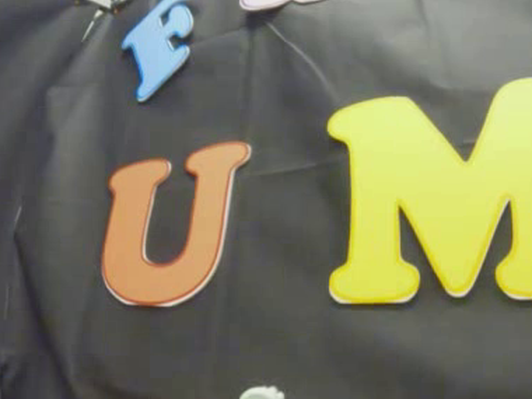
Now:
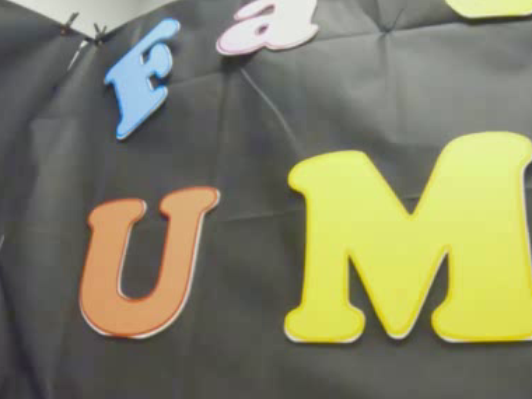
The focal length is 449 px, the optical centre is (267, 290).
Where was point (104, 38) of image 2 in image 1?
[119, 6]
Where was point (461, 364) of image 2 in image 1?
[527, 325]
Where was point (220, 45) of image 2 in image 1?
[244, 1]
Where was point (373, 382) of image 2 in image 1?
[430, 347]
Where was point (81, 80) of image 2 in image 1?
[98, 47]
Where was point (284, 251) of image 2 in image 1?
[326, 205]
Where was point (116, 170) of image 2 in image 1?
[138, 132]
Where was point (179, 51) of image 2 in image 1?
[200, 11]
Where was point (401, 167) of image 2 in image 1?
[450, 112]
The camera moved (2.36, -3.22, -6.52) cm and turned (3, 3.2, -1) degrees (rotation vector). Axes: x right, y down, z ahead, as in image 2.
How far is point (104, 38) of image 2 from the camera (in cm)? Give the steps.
In image 1: (119, 6)
Lens distortion: too large to triangulate
Estimated depth ≈ 118.6 cm
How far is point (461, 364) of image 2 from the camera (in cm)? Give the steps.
In image 1: (527, 325)
Lens distortion: too large to triangulate
Estimated depth ≈ 51.0 cm
